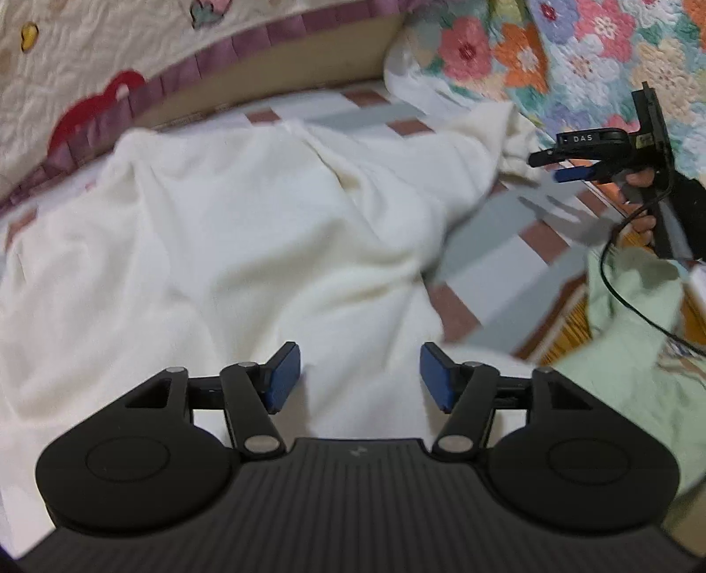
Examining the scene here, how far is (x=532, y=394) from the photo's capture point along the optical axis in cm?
7.6

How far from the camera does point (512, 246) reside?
0.351 meters

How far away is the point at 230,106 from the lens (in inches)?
18.93

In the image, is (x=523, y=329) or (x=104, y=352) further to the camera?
(x=523, y=329)

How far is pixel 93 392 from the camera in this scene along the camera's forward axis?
0.629 feet

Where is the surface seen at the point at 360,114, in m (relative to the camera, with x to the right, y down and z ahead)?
(0.008, -0.256, 0.492)

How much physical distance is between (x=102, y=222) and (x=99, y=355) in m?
0.144

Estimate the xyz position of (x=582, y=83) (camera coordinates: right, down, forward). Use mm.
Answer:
(470, -390, 473)

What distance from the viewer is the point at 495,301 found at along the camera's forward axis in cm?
30.0

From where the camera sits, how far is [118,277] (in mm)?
242

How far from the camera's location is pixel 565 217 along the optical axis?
0.404 metres

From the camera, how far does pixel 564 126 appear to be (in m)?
0.540

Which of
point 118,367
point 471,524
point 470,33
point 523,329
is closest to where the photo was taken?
point 471,524

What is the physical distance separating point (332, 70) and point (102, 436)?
2.085 feet

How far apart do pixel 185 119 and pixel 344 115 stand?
10.35 inches

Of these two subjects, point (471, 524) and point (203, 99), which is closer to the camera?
point (471, 524)

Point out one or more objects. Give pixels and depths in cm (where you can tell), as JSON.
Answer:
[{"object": "checked mat", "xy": [499, 247], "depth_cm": 34.6}, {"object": "cream-white fleece garment", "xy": [230, 247]}]

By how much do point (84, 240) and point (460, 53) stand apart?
74.4cm
